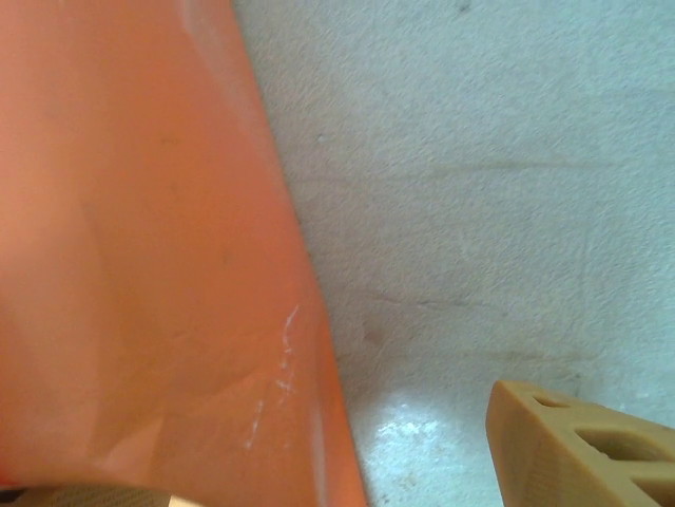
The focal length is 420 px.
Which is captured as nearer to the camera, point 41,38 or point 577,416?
point 577,416

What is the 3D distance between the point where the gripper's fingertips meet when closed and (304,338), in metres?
0.018

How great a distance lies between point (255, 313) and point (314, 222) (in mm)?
27

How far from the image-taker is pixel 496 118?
9.1 cm

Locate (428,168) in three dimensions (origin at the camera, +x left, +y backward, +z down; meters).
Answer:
(-0.022, -0.097, -0.019)

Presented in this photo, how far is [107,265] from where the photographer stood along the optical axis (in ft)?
0.352

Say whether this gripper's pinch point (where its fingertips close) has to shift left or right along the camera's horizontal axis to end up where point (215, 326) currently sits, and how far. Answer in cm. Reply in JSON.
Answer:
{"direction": "left", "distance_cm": 3.1}

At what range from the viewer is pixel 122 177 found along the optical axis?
4.09 inches

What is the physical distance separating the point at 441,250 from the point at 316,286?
0.033 meters

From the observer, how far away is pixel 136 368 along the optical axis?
0.342 feet

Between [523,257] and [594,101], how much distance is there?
0.035 meters

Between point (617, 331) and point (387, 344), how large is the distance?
5.2cm

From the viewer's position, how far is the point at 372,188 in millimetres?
101

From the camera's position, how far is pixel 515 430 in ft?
0.266

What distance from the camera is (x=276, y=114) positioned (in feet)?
0.345

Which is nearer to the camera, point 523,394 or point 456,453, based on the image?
point 523,394

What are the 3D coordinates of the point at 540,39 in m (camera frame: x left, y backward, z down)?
(-0.043, -0.087, -0.044)

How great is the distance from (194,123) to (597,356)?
10.8 cm

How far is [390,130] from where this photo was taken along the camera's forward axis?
98 mm

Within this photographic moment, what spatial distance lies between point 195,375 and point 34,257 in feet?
0.181

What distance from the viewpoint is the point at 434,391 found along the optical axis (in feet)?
0.342

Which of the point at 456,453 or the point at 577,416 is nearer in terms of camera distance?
the point at 577,416

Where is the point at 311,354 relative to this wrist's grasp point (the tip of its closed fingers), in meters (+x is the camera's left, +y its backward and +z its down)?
(0.007, -0.012, -0.008)

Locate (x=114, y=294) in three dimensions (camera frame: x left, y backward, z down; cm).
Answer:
(5.7, -10.7, 1.1)

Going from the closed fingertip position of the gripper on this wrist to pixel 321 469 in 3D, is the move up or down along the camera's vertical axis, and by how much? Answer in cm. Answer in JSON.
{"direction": "down", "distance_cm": 2.2}
